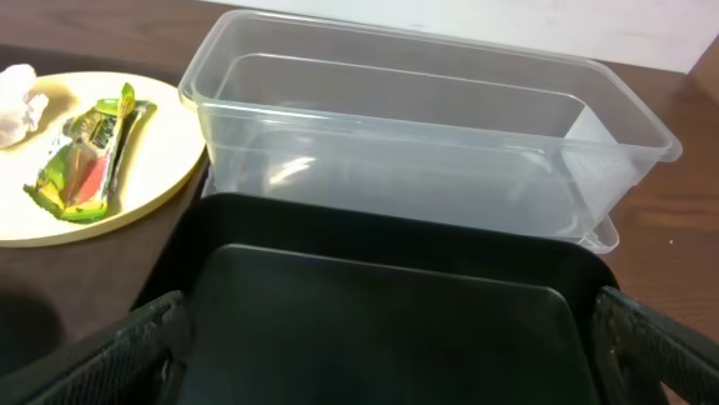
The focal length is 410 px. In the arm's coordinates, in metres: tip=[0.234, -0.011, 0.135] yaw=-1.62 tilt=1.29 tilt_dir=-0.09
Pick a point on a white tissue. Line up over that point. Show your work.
White tissue: pixel (14, 109)
Where the gripper would land: below the picture
Gap right in the picture ≈ -0.271 m
Gap up in the picture ≈ 0.213 m
Picture right, in the arm's axes = (cos(yaw), sin(yaw)) = (cos(-1.62), sin(-1.62)) = (-0.049, -0.999)
Picture up, in the arm's axes = (-sin(yaw), cos(yaw)) = (0.999, -0.049)
Move = gap right * picture right + gap up * picture up = -0.271 * (-0.049, -0.999) + 0.213 * (0.999, -0.049) = (0.226, 0.260) m
New position = tip + move = (0.234, -0.011) + (0.226, 0.260) = (0.460, 0.249) m
Length of the move = sqrt(0.226^2 + 0.260^2) = 0.344 m
Lined up before the move (within 0.02 m)? 0.344 >= 0.02, so no
